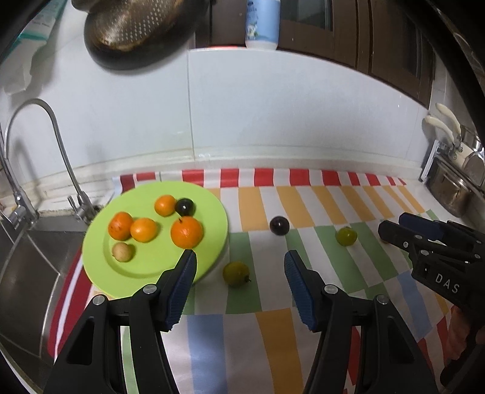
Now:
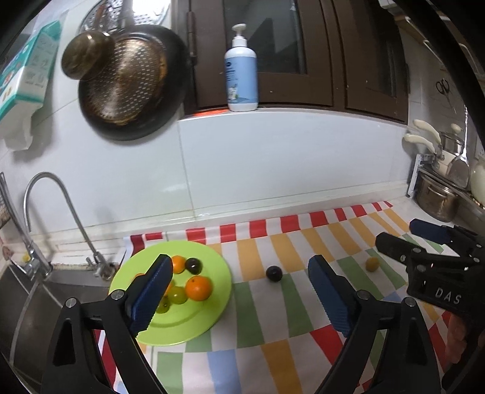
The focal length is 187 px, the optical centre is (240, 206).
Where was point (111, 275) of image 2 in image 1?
[93, 219]
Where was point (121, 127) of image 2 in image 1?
[125, 53]
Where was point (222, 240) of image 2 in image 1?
[222, 185]
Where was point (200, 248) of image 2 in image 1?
[196, 190]
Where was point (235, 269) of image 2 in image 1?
[234, 217]
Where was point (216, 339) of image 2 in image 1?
[201, 299]
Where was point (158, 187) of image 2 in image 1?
[157, 121]
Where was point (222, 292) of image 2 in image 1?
[215, 241]
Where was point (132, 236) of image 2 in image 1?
[122, 176]
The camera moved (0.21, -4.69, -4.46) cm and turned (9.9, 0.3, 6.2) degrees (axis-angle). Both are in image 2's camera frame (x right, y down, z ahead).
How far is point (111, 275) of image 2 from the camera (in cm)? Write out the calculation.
Match in image 1: (93, 219)
Lens distortion: too large to triangulate
Depth ≈ 31.6 cm
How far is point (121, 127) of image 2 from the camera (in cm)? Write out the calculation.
Match in image 1: (125, 53)
Lens distortion: too large to triangulate
Depth ≈ 24.9 cm
